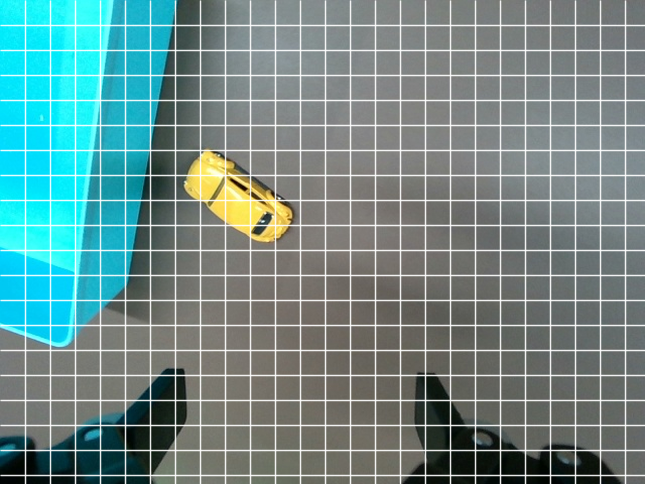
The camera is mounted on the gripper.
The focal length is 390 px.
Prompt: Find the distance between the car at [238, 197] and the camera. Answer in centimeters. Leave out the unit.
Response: 34.7

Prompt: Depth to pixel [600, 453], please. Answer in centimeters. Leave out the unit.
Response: 43.8

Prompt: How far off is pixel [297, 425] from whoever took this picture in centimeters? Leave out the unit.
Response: 46.3

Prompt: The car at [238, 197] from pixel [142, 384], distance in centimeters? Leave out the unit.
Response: 27.9

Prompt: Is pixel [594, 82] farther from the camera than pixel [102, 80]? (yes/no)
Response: Yes

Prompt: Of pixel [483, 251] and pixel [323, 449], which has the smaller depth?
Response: pixel [483, 251]

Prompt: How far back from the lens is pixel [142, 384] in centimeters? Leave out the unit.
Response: 46.5

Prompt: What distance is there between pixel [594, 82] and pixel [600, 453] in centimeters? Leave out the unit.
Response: 39.8

